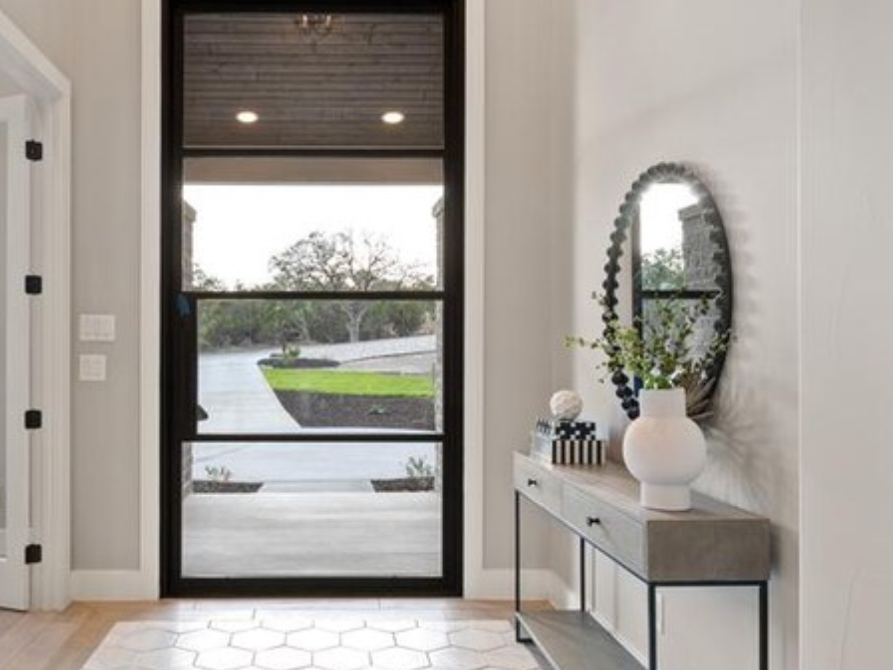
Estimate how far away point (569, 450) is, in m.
3.40
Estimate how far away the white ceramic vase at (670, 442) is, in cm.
250.6
